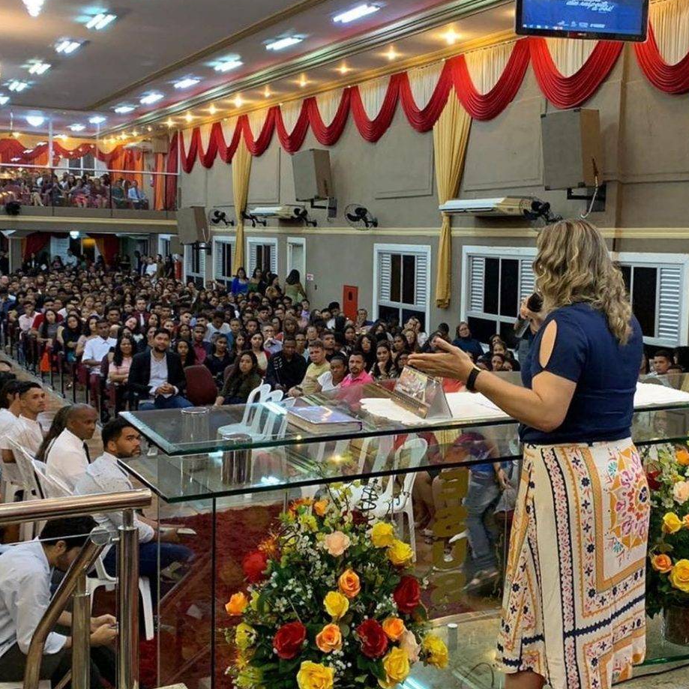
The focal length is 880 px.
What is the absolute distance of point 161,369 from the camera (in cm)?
863

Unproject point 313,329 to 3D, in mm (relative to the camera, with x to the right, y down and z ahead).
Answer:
(-370, -181, 10557)

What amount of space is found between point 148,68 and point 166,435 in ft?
50.9

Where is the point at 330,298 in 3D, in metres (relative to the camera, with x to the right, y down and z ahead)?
(-0.26, -0.82, 15.73)

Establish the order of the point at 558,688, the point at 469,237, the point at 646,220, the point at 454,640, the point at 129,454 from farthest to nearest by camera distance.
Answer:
the point at 469,237
the point at 646,220
the point at 129,454
the point at 454,640
the point at 558,688

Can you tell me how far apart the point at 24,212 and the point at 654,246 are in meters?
15.1

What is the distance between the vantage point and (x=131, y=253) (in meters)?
32.1

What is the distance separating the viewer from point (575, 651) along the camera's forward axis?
2.18m

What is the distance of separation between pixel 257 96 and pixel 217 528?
52.4ft

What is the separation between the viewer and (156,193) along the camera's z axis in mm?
22366

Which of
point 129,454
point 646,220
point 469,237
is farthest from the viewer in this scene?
point 469,237

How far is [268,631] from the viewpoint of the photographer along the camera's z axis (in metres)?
2.20

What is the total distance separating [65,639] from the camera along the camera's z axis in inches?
86.5

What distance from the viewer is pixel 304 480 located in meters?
2.27

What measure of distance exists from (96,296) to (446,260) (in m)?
7.12

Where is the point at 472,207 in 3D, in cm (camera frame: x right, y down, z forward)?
(166, -178, 1137)

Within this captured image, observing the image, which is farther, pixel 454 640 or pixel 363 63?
pixel 363 63

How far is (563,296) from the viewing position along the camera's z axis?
2157mm

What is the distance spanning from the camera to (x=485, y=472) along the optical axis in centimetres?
264

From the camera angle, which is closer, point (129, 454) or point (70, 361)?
point (129, 454)

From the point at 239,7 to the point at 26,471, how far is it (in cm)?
854

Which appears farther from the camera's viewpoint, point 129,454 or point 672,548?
point 129,454

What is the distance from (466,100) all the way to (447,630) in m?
10.2
